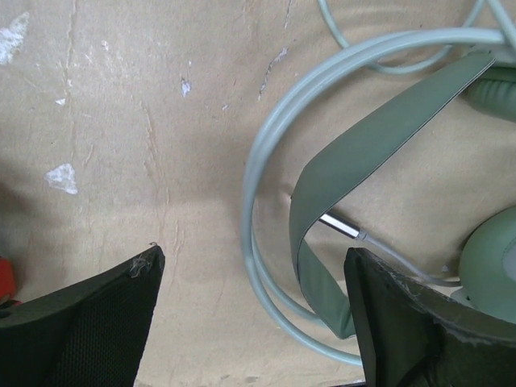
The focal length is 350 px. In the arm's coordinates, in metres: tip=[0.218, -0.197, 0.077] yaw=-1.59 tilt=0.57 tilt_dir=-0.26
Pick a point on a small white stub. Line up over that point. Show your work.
Small white stub: at (60, 177)
Where the gripper would land: (251, 210)
Offset right in the image ≈ -0.105 m
Offset up in the image ≈ 0.022 m
Image right, in the arm's axes = (cos(yaw), sin(yaw)) = (cos(-1.59), sin(-1.59)) = (-0.019, -1.000)
Image up, in the arm's axes = (-sin(yaw), cos(yaw)) = (1.000, -0.019)
Move = offset right × image right + offset up × image up = -0.105 × (-0.019, -1.000) + 0.022 × (1.000, -0.019) = (0.024, 0.105) m
New position = tip + move = (0.218, -0.197) + (0.024, 0.105) = (0.242, -0.092) m
Distance to move = √(0.024² + 0.105²) = 0.108 m
Lined up to begin with (within 0.02 m)? 0.108 ≥ 0.02, so no
